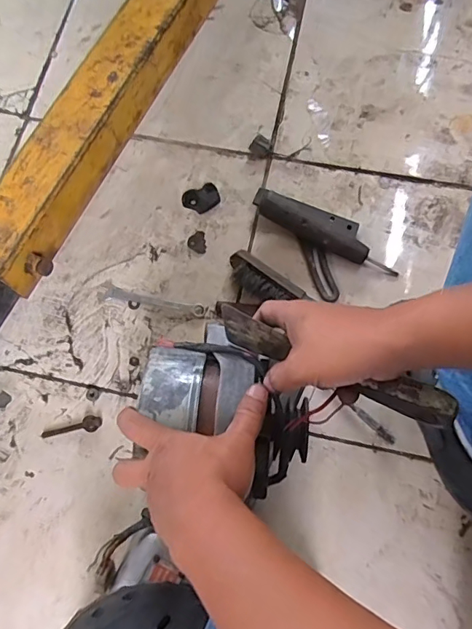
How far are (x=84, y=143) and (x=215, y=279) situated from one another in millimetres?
248

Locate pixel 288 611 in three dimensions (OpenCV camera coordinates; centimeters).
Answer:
(2.4, 14.0, 22.3)

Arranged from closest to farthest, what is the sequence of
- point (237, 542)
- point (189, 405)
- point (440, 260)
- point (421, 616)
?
point (237, 542) < point (189, 405) < point (421, 616) < point (440, 260)

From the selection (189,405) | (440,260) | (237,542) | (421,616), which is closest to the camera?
(237,542)

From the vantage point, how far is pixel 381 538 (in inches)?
22.92

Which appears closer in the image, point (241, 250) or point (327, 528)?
point (327, 528)

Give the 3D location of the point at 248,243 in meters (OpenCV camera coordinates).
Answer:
(0.018, -0.105, 0.705)

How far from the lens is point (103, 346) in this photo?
0.66 metres

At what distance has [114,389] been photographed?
25.24 inches

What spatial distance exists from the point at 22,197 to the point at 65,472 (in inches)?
13.56

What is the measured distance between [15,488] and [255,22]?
815 mm

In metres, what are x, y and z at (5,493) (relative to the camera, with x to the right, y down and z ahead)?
(-0.294, 0.229, 0.605)

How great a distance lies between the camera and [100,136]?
0.57 meters

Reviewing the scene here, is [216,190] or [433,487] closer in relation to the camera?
[433,487]

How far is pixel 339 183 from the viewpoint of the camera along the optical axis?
28.76 inches

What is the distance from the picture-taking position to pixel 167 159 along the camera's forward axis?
0.75 meters

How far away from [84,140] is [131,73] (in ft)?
0.36

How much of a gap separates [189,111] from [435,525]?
696 millimetres

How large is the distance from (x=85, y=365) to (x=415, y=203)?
0.54 meters

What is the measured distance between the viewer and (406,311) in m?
0.31

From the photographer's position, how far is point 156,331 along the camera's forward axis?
66.6 cm

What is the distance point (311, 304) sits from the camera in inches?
14.43
